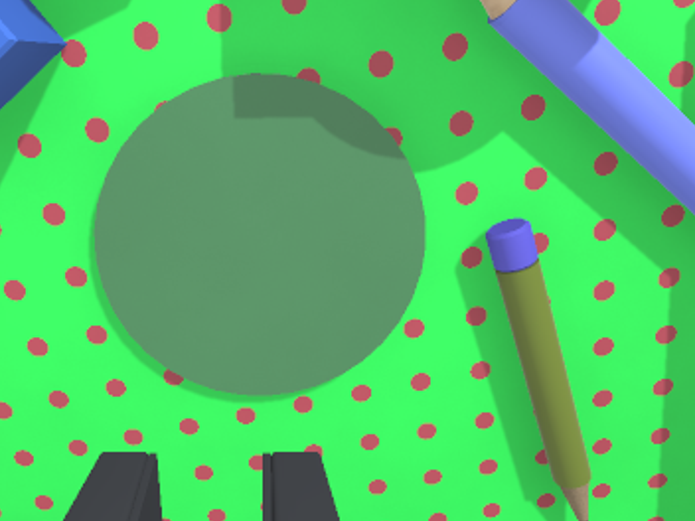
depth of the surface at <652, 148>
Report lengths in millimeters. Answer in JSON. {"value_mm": 176}
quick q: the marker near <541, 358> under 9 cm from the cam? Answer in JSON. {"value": false}
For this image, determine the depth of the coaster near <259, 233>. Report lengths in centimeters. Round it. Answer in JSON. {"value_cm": 18}
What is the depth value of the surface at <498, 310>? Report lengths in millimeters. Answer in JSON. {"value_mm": 198}
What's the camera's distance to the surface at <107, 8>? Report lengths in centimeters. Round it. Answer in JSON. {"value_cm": 16}
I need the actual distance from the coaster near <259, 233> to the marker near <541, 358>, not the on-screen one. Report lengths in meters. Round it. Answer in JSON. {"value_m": 0.09}
